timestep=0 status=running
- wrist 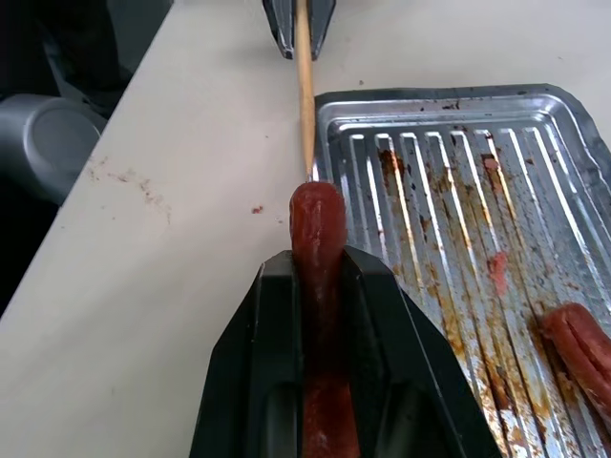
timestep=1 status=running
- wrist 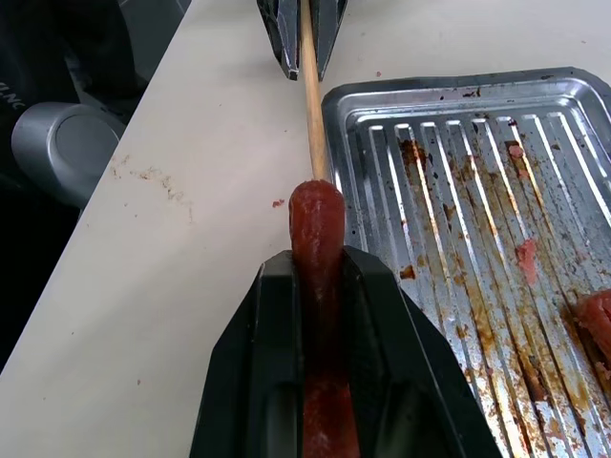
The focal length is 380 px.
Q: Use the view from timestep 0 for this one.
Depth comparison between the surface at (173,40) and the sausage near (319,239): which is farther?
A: The surface at (173,40)
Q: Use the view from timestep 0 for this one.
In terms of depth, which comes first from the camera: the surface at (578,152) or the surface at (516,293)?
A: The surface at (516,293)
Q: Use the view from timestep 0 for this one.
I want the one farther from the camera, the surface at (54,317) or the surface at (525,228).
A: The surface at (525,228)
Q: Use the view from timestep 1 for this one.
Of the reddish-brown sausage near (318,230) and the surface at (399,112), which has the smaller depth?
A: The reddish-brown sausage near (318,230)
